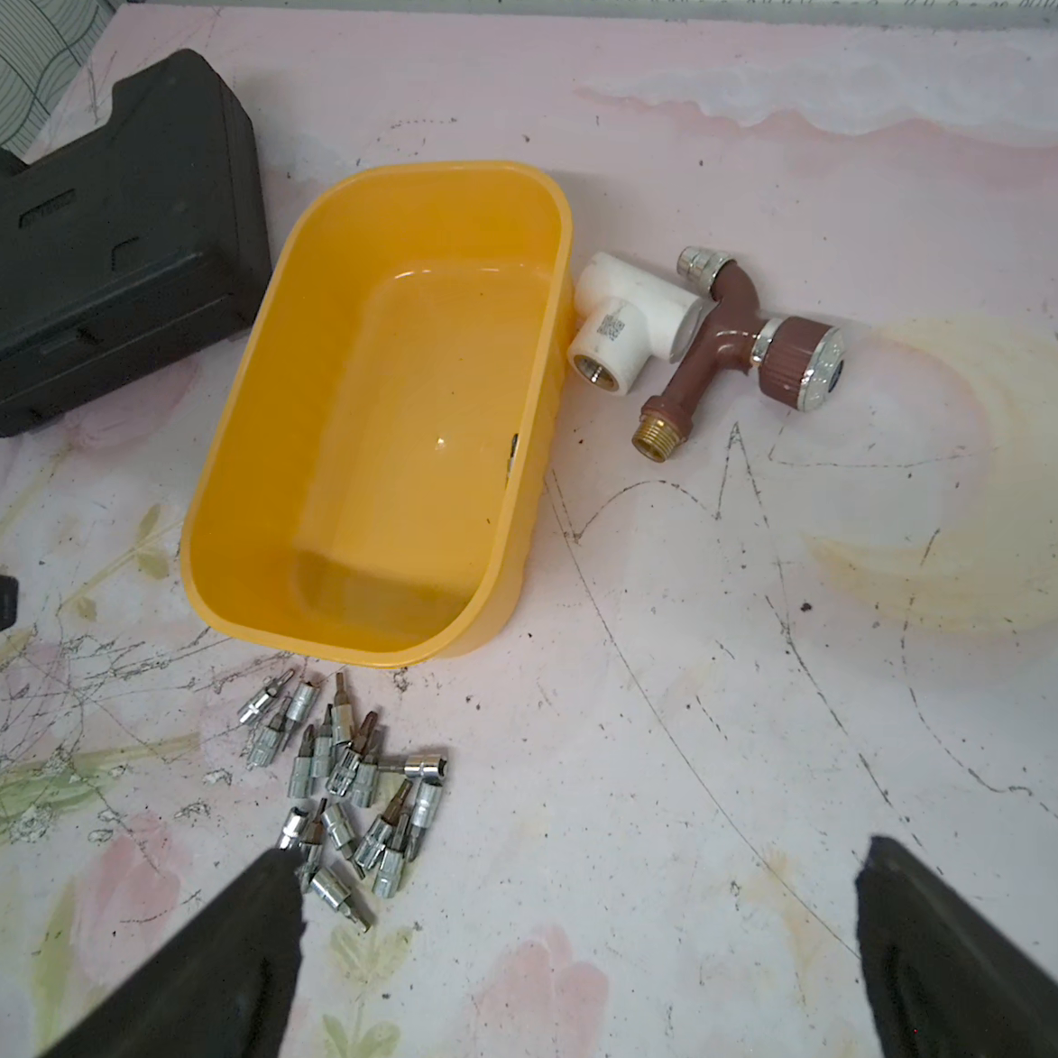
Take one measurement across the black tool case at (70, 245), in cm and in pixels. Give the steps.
Real size ≈ 15.1 cm
Opposite edges: (33, 165), (132, 379)
Apparent size = sqrt((132 - 33)^2 + (379 - 165)^2) = 236 px
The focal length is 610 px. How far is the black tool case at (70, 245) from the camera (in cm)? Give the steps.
Distance from the camera = focal length * real size / apparent size = 610 * 15.1 / 236 = 39.0 cm
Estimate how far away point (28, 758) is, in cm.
34.8
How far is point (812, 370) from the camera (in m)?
0.275
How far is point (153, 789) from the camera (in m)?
0.325
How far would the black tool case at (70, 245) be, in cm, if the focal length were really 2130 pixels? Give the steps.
Distance from the camera = focal length * real size / apparent size = 2130 * 15.1 / 236 = 136.3 cm
